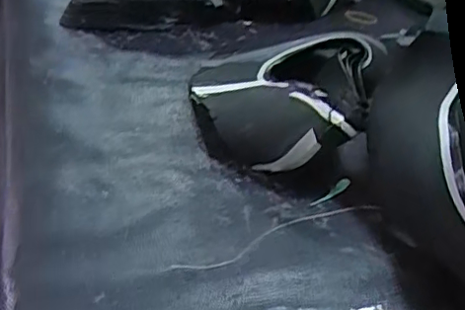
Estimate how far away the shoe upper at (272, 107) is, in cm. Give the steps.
Opposite edges: (191, 99), (385, 46)
Real span: about 17.0 cm
Span in pixels = sqrt((385 - 191)^2 + (99 - 46)^2) = 201 px
Focal length: about 580 px
Depth = focal length * real span / span in pixels = 580 * 17.0 / 201 = 49.1 cm
